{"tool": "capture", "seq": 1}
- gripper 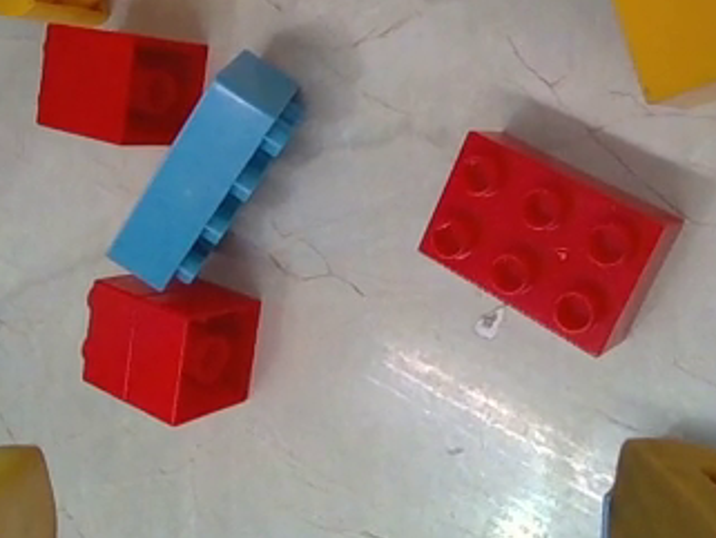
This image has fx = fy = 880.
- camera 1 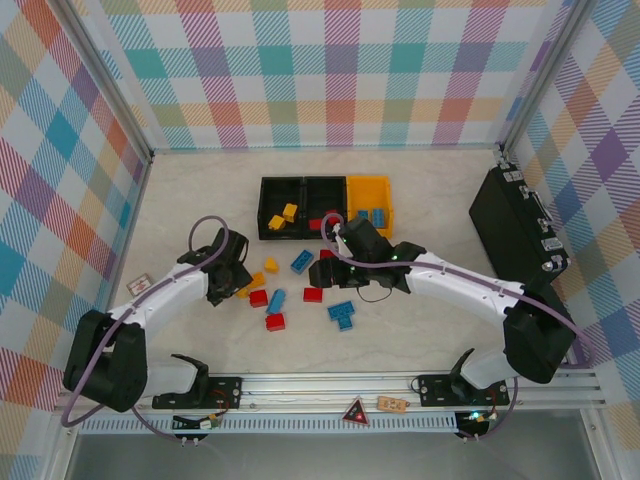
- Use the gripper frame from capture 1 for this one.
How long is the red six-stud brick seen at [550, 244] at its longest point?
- Looks like 4.9 cm.
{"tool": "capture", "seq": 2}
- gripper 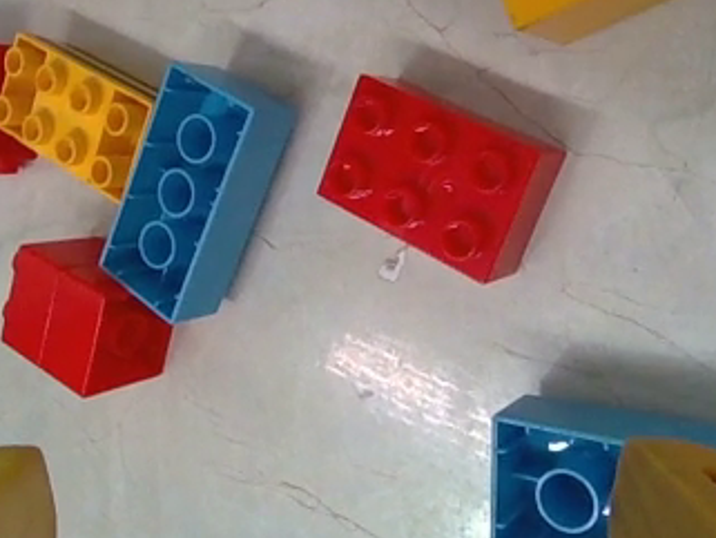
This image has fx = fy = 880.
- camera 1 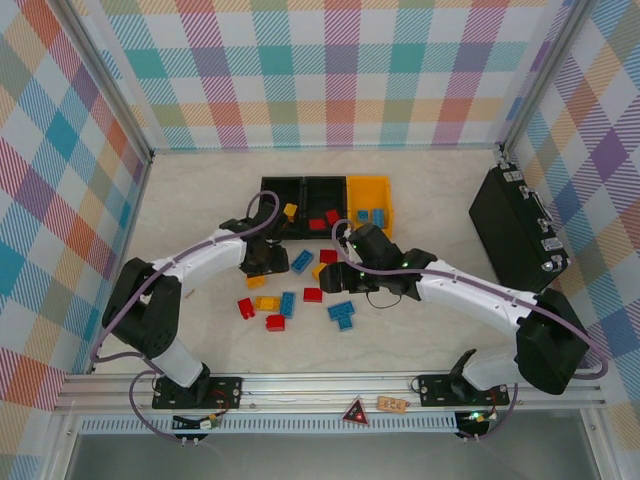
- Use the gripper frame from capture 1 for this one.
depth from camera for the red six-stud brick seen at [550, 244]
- Around 19.0 cm.
